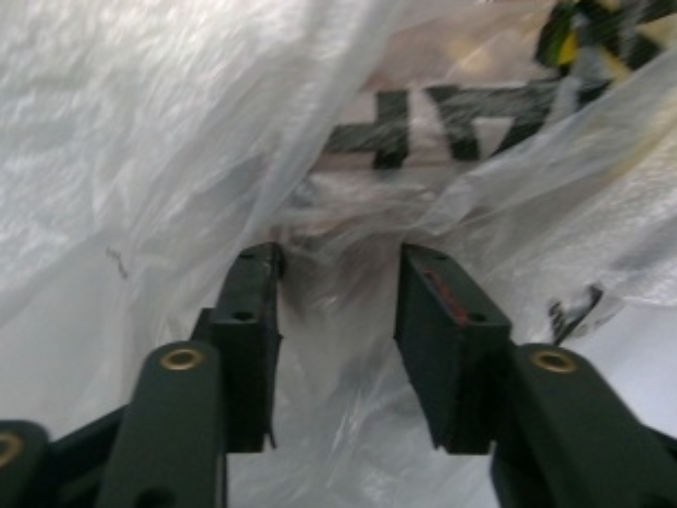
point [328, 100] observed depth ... 0.118 m.
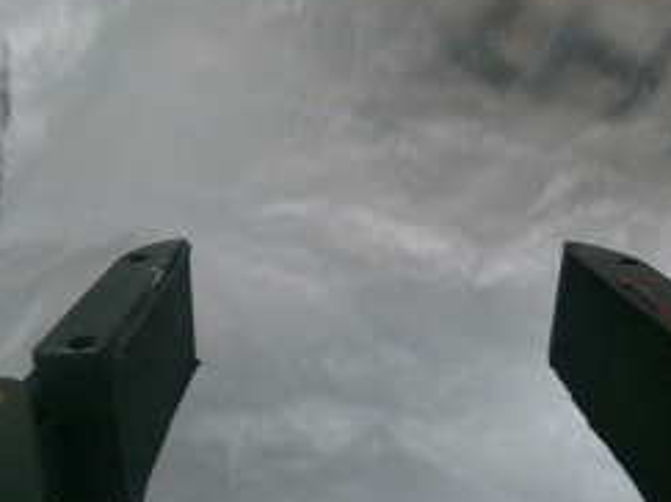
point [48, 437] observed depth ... 0.065 m.
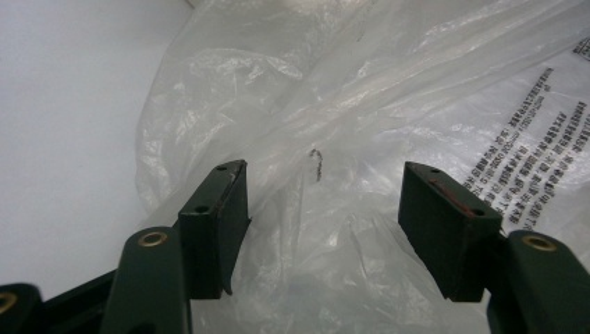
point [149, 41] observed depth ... 0.155 m.
